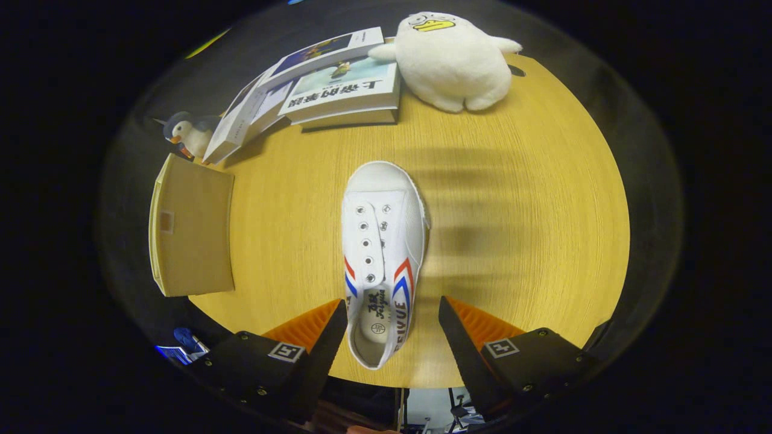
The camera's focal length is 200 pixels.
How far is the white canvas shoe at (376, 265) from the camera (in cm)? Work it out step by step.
Real size ≈ 7.4 cm
Opposite edges: (344, 265), (422, 265)
Size in pixels = 422 - 344 = 78 px
Depth = focal length × real size / size in pixels = 200 × 7.4 / 78 = 19.0 cm
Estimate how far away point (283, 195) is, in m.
0.276
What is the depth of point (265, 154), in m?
0.301
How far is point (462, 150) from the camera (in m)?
0.227
